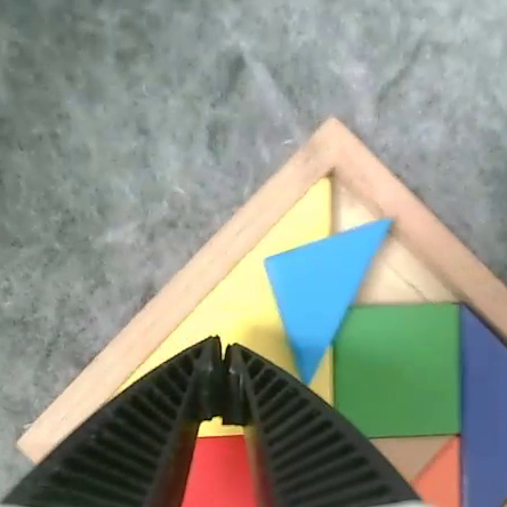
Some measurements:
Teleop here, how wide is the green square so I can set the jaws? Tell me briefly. About 3.6 centimetres, judging by the image.
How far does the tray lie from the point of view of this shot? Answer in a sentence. The camera is 14.2 centimetres from the tray.
